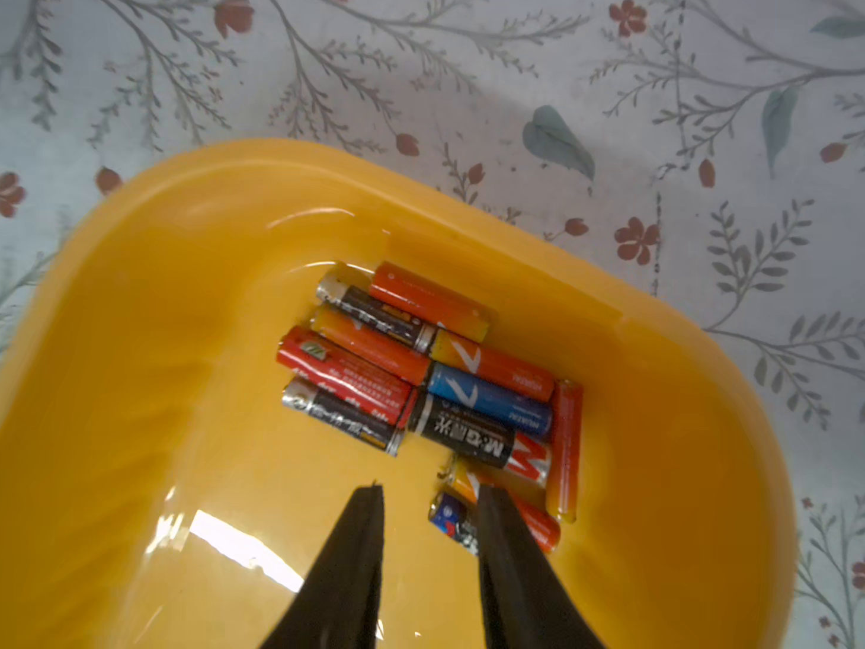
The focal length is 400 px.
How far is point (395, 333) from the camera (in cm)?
13.6
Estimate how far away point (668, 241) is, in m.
0.152
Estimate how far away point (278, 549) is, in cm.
14.1
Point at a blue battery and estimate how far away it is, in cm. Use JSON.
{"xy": [518, 410], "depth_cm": 13.6}
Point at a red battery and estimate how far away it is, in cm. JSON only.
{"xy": [364, 386], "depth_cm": 13.1}
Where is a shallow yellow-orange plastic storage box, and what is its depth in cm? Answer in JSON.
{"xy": [139, 504], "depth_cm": 12.8}
